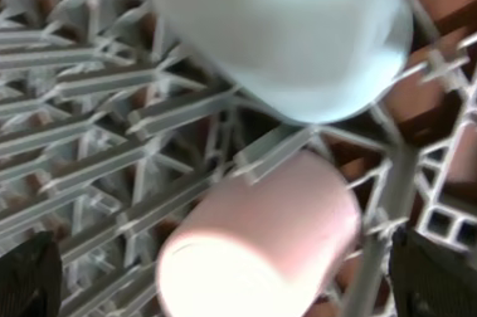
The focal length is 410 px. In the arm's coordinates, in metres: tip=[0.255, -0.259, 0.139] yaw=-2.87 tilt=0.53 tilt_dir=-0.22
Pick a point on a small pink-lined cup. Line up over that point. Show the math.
Small pink-lined cup: at (253, 253)
Going straight down, the gripper lands at: (348, 140)
Error right in the image ≈ -0.014 m
Error up in the image ≈ -0.023 m
Image right, in the arm's axes = (cos(yaw), sin(yaw)) = (cos(-2.87), sin(-2.87)) = (-0.963, -0.268)
Image up, in the arm's axes = (-sin(yaw), cos(yaw)) = (0.268, -0.963)
Move = error right * image right + error up * image up = -0.014 * (-0.963, -0.268) + (-0.023) * (0.268, -0.963) = (0.007, 0.026) m
Target = tip + move = (0.255, -0.259) + (0.007, 0.026) = (0.262, -0.233) m
Length of the move = sqrt(0.007^2 + 0.026^2) = 0.027 m
Already lined up (within 0.02 m)? 0.027 >= 0.02, so no
